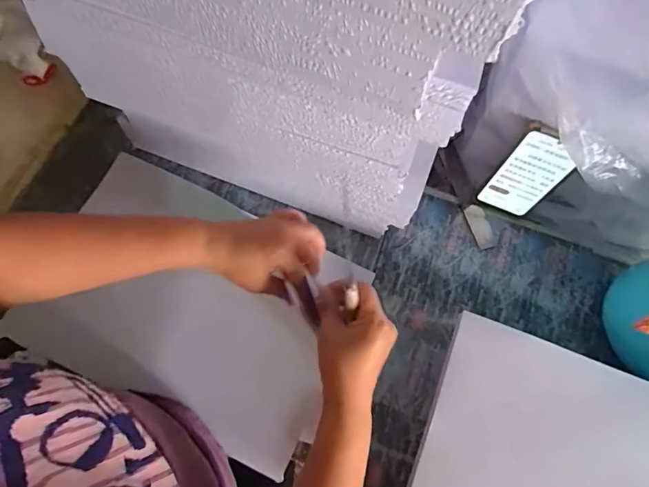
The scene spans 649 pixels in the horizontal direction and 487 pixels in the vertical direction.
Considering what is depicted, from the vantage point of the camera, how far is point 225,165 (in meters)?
0.59

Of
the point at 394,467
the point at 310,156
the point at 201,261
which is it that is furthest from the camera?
the point at 394,467

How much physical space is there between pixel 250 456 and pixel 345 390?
0.637ft

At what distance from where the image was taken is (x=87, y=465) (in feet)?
0.93

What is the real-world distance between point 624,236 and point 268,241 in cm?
53.0

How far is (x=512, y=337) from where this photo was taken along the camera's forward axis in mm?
489

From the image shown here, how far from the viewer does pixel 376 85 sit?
303 mm

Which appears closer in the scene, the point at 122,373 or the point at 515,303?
the point at 122,373

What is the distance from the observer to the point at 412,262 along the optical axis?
0.62 metres

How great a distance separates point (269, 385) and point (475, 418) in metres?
0.23

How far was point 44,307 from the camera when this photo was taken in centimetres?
46.6

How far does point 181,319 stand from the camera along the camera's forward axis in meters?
0.52

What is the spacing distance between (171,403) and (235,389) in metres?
0.07

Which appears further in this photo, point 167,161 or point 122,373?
point 167,161

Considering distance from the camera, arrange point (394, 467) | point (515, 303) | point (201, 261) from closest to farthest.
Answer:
point (201, 261) → point (394, 467) → point (515, 303)

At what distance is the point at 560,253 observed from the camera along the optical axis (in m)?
0.62

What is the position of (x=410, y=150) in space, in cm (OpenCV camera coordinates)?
(8.1, -8.8, 40.4)

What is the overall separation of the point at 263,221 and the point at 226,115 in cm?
12.3

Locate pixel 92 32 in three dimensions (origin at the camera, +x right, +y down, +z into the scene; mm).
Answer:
(-217, -198, 404)

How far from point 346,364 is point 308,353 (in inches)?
5.99

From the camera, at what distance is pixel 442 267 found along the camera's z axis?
2.019ft

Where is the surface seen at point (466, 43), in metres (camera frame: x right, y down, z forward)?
(0.080, -0.113, 0.243)

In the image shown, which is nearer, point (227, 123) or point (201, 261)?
point (201, 261)
